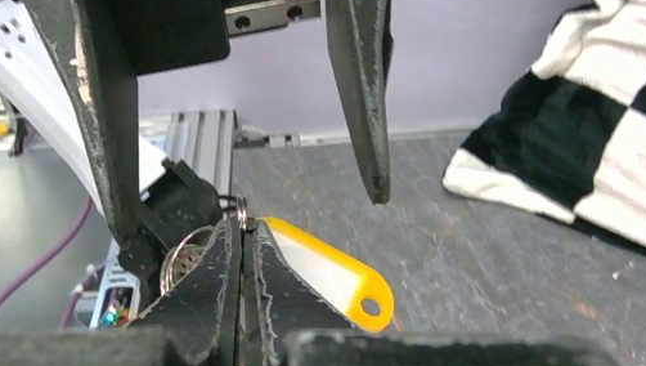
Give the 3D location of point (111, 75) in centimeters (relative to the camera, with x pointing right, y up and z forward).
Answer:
(-6.4, 3.3, 16.1)

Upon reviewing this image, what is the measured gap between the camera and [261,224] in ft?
0.459

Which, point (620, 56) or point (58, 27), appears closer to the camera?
point (58, 27)

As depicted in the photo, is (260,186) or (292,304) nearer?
(292,304)

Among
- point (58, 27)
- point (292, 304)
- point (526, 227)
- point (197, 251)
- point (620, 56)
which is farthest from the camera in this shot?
point (526, 227)

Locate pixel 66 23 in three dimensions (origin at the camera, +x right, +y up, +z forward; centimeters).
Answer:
(-7.0, 4.3, 14.3)

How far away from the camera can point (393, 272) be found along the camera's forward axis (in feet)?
1.877

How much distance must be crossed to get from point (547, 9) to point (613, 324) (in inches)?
15.09

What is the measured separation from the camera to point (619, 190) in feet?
1.887

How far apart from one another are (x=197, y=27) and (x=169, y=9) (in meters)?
0.012

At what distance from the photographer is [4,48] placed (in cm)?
40.4

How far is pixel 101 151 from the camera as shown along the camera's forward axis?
0.146 metres

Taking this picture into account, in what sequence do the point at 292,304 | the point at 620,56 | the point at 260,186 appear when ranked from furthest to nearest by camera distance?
the point at 260,186 → the point at 620,56 → the point at 292,304

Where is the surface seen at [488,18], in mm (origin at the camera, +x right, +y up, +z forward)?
(202, 204, 715)

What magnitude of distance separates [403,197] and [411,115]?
0.188 metres

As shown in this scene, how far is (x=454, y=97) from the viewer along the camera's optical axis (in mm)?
787

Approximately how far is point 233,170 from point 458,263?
284 millimetres

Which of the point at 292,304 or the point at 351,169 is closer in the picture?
the point at 292,304

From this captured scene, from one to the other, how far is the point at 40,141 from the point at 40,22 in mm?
662

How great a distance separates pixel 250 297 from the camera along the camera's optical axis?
94 mm

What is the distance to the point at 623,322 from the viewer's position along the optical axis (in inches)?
20.94

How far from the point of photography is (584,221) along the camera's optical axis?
1.989ft

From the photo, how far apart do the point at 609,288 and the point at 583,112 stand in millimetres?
171
